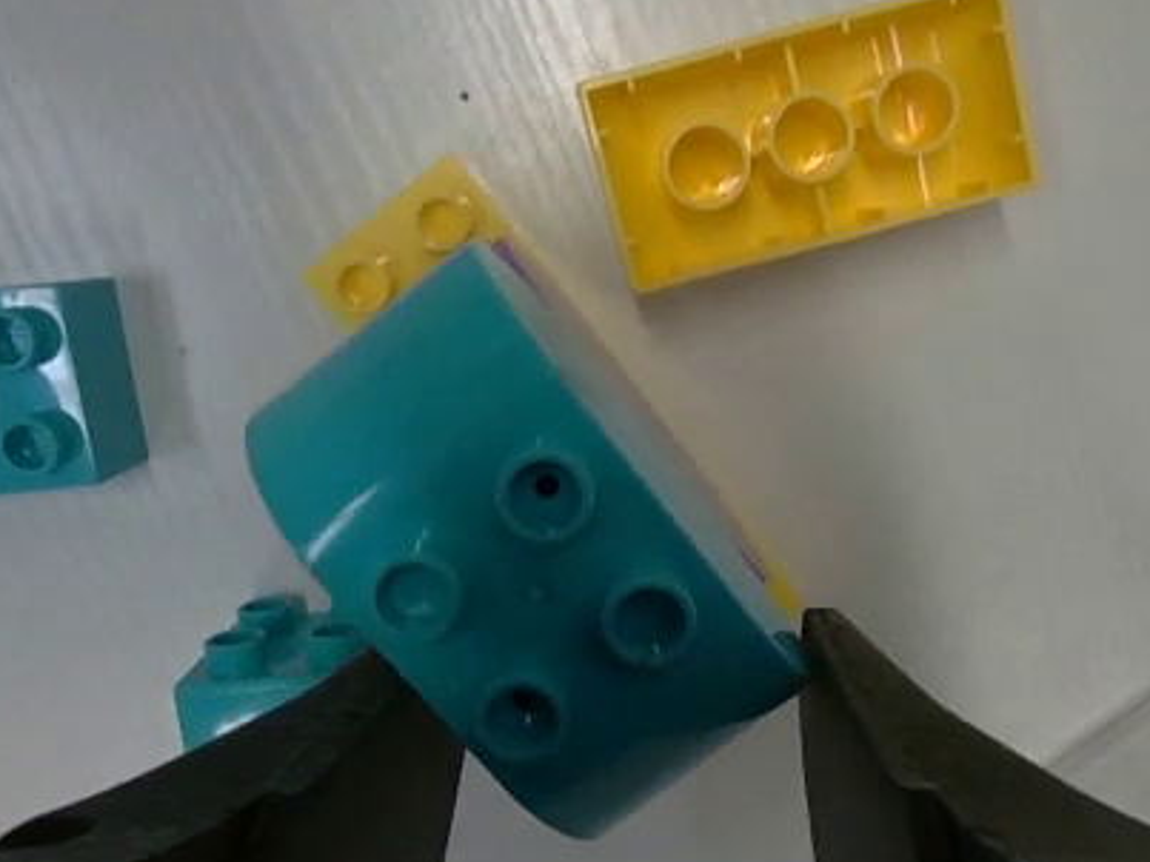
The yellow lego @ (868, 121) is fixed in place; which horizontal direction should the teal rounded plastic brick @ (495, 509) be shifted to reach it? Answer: right
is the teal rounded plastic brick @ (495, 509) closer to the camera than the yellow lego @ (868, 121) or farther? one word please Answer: closer
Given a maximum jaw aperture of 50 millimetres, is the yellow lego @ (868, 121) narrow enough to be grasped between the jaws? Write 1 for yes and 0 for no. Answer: 1
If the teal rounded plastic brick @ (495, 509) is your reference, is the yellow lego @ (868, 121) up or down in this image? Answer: up
